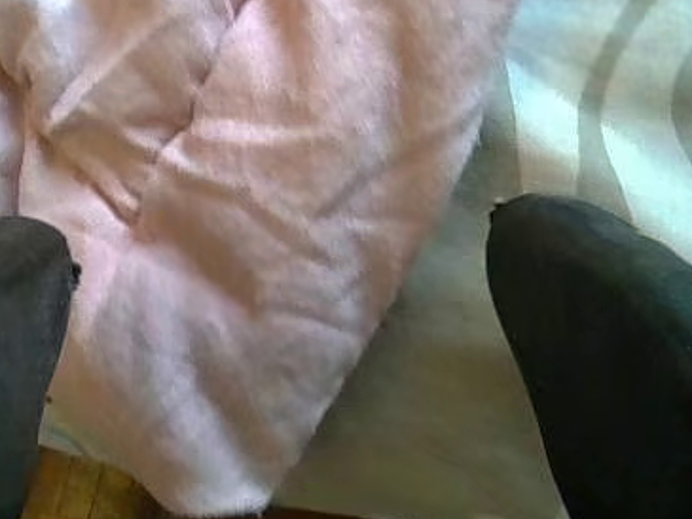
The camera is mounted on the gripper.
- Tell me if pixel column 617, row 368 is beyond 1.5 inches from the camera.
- Yep.
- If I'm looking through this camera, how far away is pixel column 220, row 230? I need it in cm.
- Roughly 10.9 centimetres.
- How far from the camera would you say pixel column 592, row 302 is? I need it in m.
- Roughly 0.080 metres from the viewpoint.
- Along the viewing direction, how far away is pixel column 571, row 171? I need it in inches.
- It's about 4.8 inches away.
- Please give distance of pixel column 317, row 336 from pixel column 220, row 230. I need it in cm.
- My estimate is 2.1 centimetres.
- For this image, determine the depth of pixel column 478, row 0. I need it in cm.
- Pixel column 478, row 0 sits about 10.6 centimetres away.
